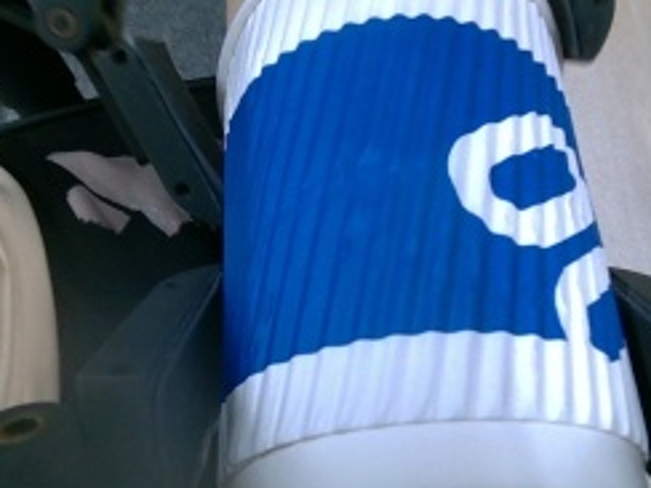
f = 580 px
The photo places the surface at (190, 321) at a depth of 7.6 cm.
The surface at (417, 38) has a depth from the camera of 7.8 cm.
The distance from the camera to the surface at (185, 348) comes out to 7.2 cm.
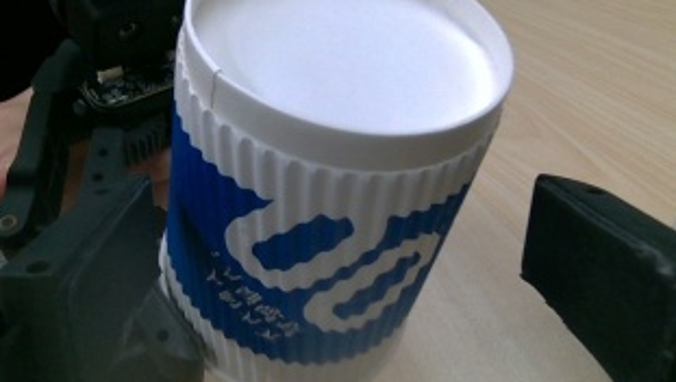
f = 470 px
The photo places the surface at (609, 257) at a depth of 9.4 cm.
The surface at (166, 302) has a depth from the camera of 10.1 cm.
The distance from the camera to the surface at (190, 252) comes out to 8.8 cm.
